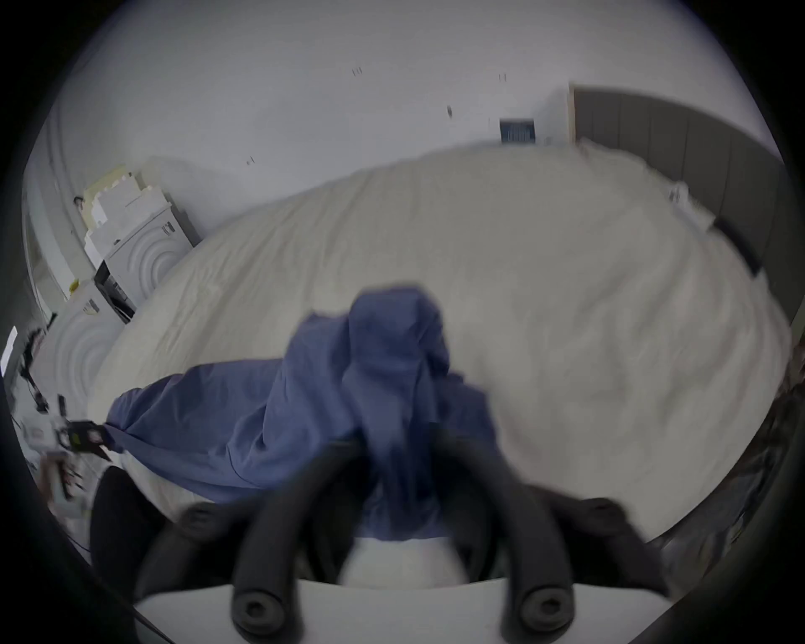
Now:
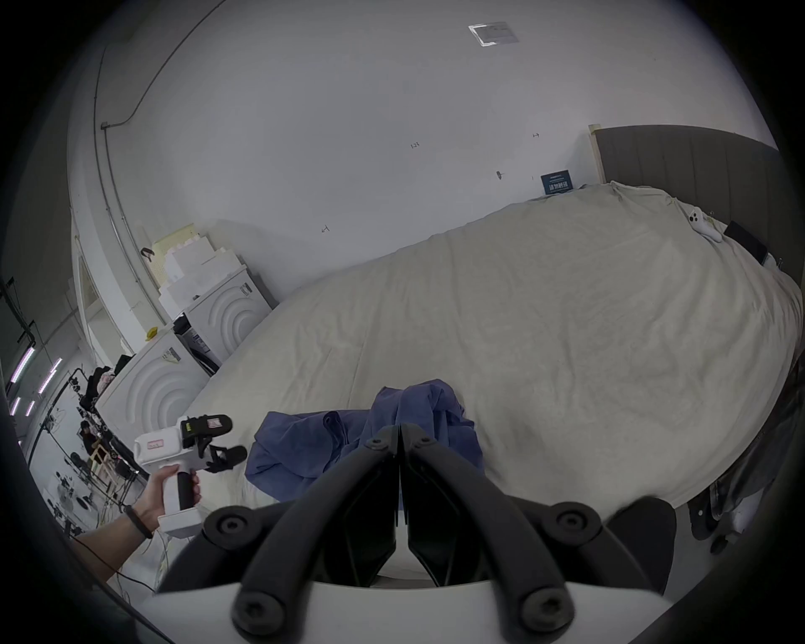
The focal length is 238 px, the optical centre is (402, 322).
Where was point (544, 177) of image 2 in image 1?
[502, 122]
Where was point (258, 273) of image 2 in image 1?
[184, 210]
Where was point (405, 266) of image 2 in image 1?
[315, 198]
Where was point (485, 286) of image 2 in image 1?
[379, 219]
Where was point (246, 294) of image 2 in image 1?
[168, 234]
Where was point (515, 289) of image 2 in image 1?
[412, 225]
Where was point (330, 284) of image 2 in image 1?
[245, 219]
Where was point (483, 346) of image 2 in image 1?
[339, 294]
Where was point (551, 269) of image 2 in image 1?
[468, 205]
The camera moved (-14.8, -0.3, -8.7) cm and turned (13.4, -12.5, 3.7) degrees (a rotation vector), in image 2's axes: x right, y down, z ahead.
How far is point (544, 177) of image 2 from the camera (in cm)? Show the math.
In image 1: (502, 122)
Lens distortion: too large to triangulate
Depth by eye ≈ 95.2 cm
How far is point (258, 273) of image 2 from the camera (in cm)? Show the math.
In image 1: (184, 210)
Lens distortion: too large to triangulate
Depth by eye ≈ 148.2 cm
